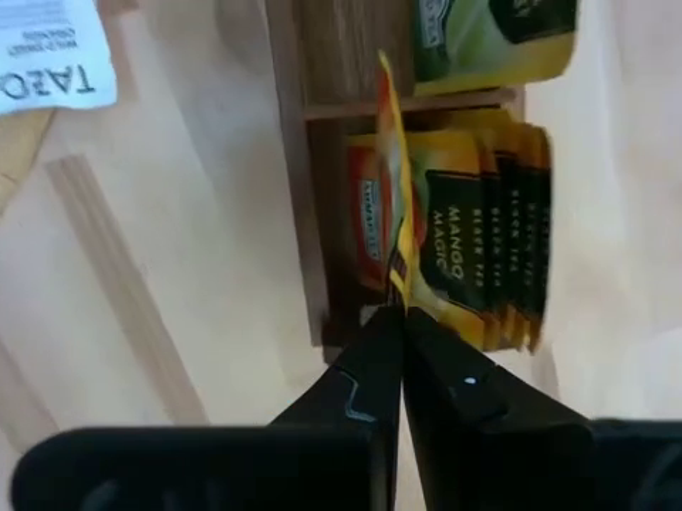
[request] I'd like the distance from the camera to the spot at (x=291, y=115).
a. 14.7 cm
b. 30.2 cm
c. 43.2 cm
d. 21.1 cm
[reply] a.
[request] Which of the spot at (x=50, y=60) and the spot at (x=517, y=297) is at the front, depth-wise?
a. the spot at (x=517, y=297)
b. the spot at (x=50, y=60)
[reply] a.
[request] Estimate the camera's range to the spot at (x=31, y=78).
a. 17.6 cm
b. 27.2 cm
[reply] a.
[request] Compute the norm of the vector from the spot at (x=517, y=297) to the spot at (x=291, y=115).
a. 8.8 cm
b. 2.2 cm
c. 4.4 cm
d. 17.6 cm
[reply] a.
[request] Say which is more distant from the camera: the spot at (x=9, y=439) or the spot at (x=88, y=146).
a. the spot at (x=9, y=439)
b. the spot at (x=88, y=146)
[reply] a.
[request] So how far away from us is the spot at (x=64, y=385) in this picture?
a. 15.2 cm
b. 33.7 cm
c. 22.7 cm
[reply] c.
